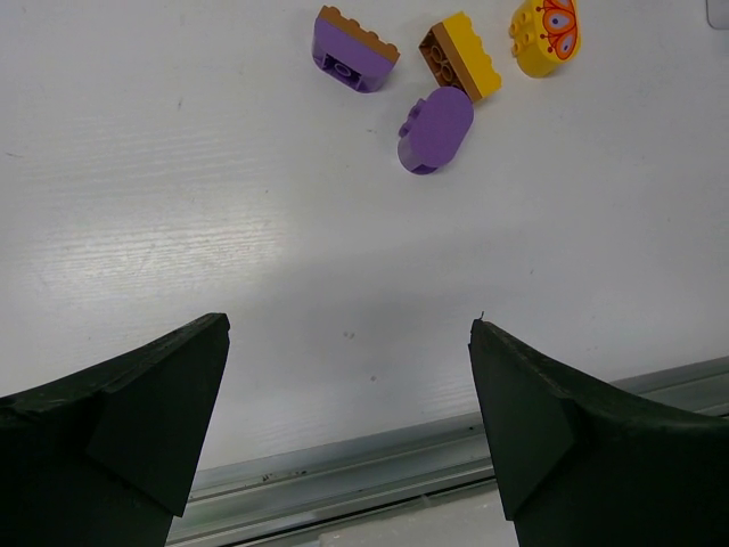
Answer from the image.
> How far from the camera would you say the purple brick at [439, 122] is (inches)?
12.9 inches
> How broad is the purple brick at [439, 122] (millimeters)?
45 millimeters
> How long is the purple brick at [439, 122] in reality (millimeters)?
68 millimeters
